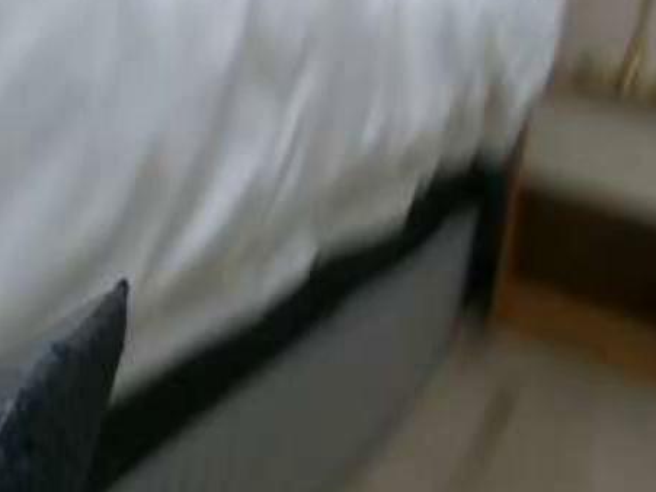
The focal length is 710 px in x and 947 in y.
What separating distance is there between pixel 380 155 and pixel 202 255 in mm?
312

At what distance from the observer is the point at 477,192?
158.9cm

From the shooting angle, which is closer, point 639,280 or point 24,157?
point 24,157

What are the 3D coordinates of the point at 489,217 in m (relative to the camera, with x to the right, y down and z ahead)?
(0.376, -0.049, 1.648)

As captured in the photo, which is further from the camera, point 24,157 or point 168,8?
point 168,8

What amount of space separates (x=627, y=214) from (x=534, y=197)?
0.205 metres

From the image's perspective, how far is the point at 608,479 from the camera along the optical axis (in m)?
1.132

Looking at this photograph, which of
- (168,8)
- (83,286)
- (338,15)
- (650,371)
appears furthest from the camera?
(650,371)

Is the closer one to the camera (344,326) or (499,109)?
(344,326)

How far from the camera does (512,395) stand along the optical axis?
4.408 feet

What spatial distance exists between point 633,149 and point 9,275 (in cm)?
133.0

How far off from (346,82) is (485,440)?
64.1 centimetres

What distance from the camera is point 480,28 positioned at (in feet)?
3.839

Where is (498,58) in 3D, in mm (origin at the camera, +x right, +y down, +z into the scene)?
(287, -235, 1209)

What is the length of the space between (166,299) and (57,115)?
14.3cm

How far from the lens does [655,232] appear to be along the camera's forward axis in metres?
1.556

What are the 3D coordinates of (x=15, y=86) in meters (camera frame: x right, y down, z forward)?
(-0.148, -0.056, 0.344)

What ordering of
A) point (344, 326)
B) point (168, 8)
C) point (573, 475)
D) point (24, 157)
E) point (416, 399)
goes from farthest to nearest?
1. point (416, 399)
2. point (573, 475)
3. point (344, 326)
4. point (168, 8)
5. point (24, 157)

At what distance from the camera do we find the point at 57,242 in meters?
0.376

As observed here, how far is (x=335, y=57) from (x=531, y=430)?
29.63 inches

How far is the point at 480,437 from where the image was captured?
1.182 metres

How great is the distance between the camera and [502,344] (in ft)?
5.090

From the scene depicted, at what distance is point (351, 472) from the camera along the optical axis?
1027mm
